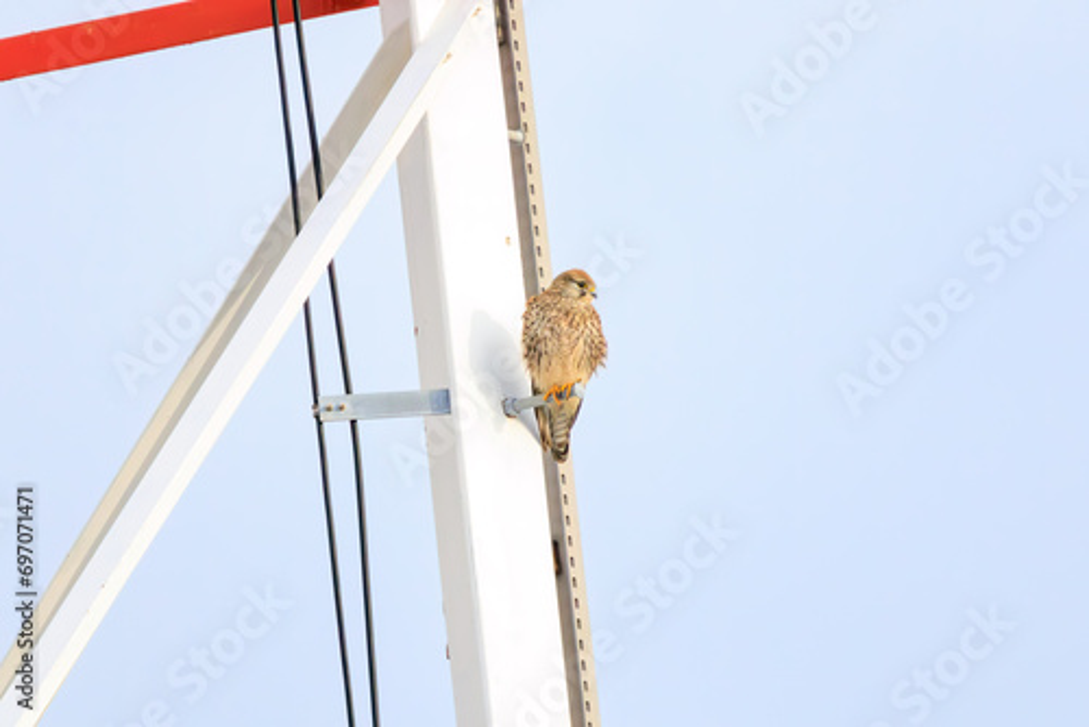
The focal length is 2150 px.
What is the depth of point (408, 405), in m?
3.637
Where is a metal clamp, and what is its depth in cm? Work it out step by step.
Pixel: (382, 405)
Opposite edges: (314, 410), (449, 401)
Size in the image = sqrt((449 - 314)**2 + (410 - 401)**2) = 135 px
Physical size ~ 23.0 cm
Distance from the camera = focal length * physical size / size in the image = 2150 * 23.0 / 135 = 366.3 cm
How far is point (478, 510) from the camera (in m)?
3.598
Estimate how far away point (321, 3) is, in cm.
395.6
